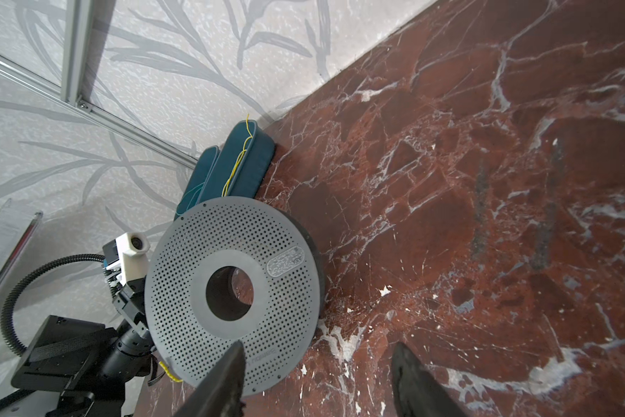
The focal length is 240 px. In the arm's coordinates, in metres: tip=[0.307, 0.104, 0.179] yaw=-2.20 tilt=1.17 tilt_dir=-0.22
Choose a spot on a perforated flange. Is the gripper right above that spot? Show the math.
Perforated flange: at (235, 231)
Spot straight below the gripper: (452, 359)
Offset right in the image: about -0.130 m
Offset up in the image: about 0.105 m
Image right, in the arm's axes = (cos(yaw), sin(yaw)) = (cos(-2.20), sin(-2.20)) = (-0.589, -0.808)
Image up, in the arm's axes = (-sin(yaw), cos(yaw)) = (0.808, -0.589)
Move = offset right * image right + offset up * image up = -0.130 * (-0.589, -0.808) + 0.105 * (0.808, -0.589) = (0.161, 0.043) m
Goal = tip + move = (0.307, 0.104) + (0.161, 0.043) = (0.468, 0.147) m
Length of the move = sqrt(0.161^2 + 0.043^2) = 0.167 m
Lined up (within 0.02 m)? 0.167 >= 0.02, so no
